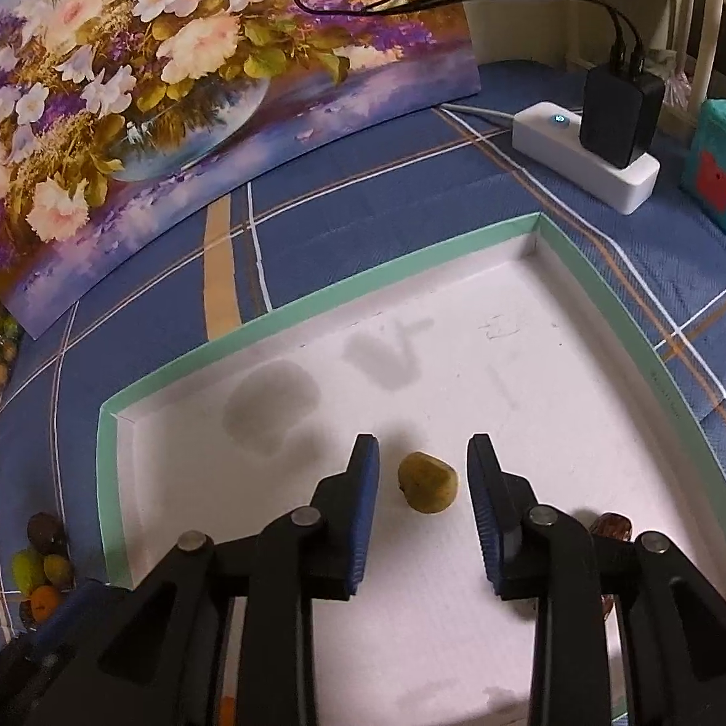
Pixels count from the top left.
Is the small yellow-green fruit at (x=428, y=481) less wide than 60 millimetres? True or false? True
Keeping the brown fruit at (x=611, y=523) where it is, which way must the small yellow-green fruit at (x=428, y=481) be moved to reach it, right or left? Right
